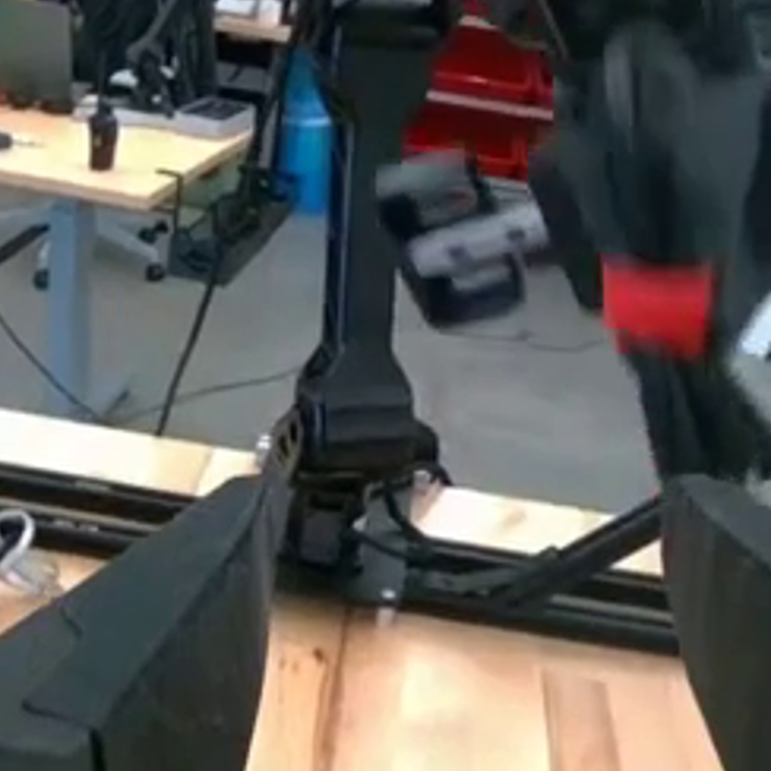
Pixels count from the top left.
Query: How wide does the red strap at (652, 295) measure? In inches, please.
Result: 1.0
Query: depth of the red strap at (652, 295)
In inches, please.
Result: 10.1
